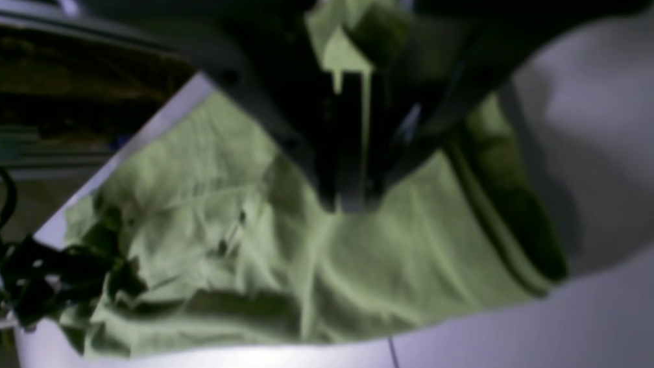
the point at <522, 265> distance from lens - 122 mm
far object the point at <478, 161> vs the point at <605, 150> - The point at <478, 161>
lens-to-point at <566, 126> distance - 119 mm
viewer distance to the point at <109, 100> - 1070 mm
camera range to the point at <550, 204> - 124 mm
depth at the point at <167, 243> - 339 mm
